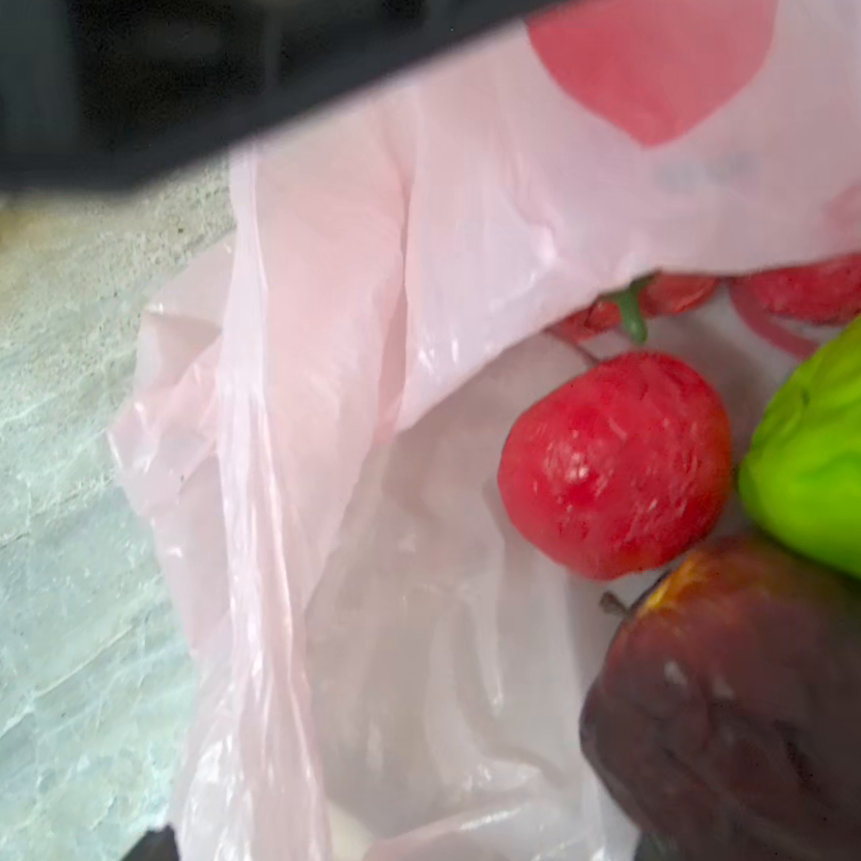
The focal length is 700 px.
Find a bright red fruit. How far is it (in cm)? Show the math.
Location: (620, 452)
Opposite edges: (519, 531), (724, 409)
Size in pixels = √((724 - 519)² + (531 - 409)²) = 239 px
True size ≈ 6.1 cm
Depth = focal length × true size / size in pixels = 700 × 6.1 / 239 = 17.9 cm
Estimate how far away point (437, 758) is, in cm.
21.5
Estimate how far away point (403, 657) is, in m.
0.224
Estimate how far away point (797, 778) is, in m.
0.141
